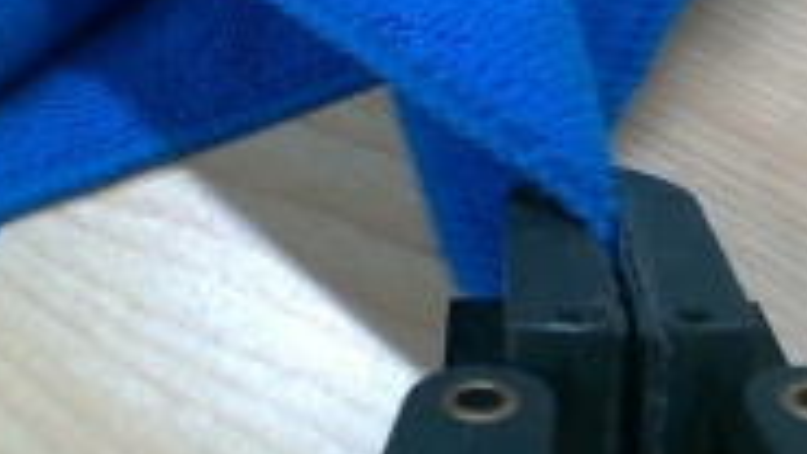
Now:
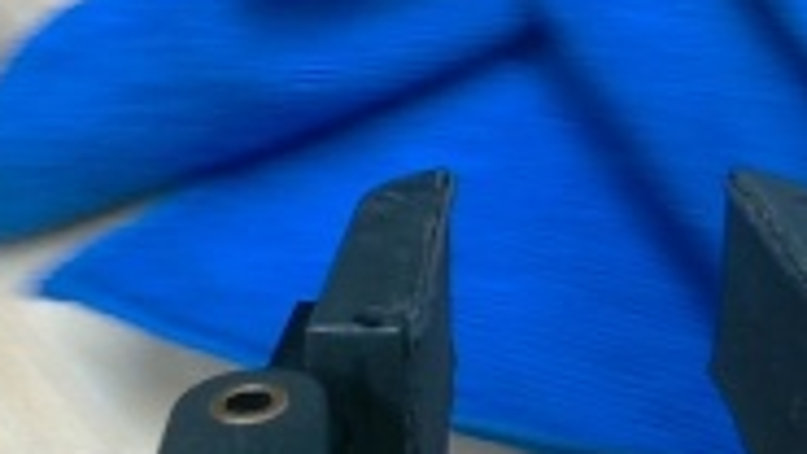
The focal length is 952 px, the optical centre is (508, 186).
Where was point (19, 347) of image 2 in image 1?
out of view
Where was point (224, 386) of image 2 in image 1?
on the gripper
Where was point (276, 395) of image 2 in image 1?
on the gripper
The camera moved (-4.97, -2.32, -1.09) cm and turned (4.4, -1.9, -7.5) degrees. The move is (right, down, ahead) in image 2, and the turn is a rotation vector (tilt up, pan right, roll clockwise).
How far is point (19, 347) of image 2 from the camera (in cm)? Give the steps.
Same point in image 1: out of view, so can't triangulate
Estimated depth: about 16.9 cm
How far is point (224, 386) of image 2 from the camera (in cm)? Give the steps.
Same point in image 1: it moves with the camera, so can't triangulate
Estimated depth: about 7.1 cm
